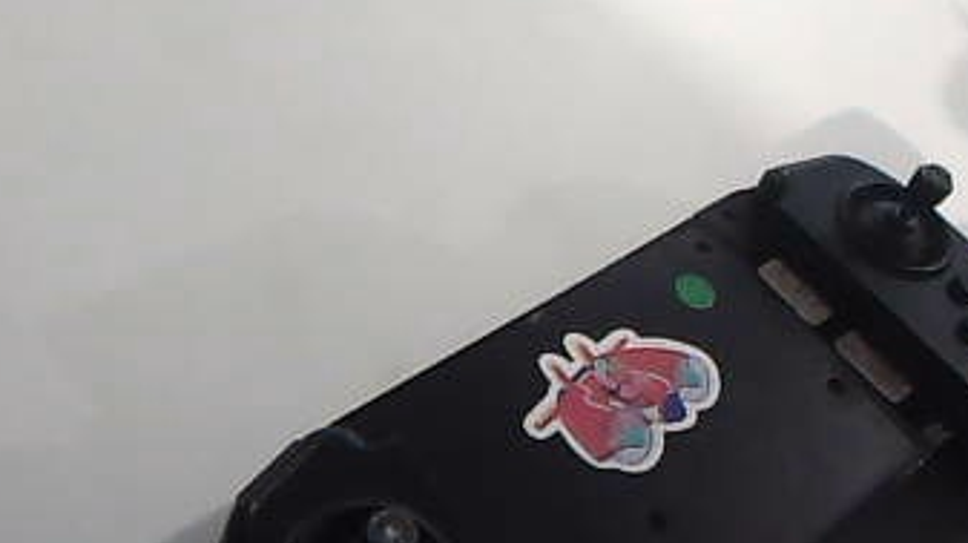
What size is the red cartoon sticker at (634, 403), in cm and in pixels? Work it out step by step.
Physical size ~ 3.5 cm
Opposite edges: (550, 383), (696, 418)
Size in pixels = sqrt((696 - 550)**2 + (418 - 383)**2) = 150 px
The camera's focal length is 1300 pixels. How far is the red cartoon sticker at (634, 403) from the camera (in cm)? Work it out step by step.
Depth = focal length * physical size / size in pixels = 1300 * 3.5 / 150 = 30.3 cm
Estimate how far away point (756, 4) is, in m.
0.465
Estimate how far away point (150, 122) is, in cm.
34.8
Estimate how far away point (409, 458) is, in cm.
26.3
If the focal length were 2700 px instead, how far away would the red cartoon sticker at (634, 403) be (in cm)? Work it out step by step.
Depth = focal length * physical size / size in pixels = 2700 * 3.5 / 150 = 63.0 cm
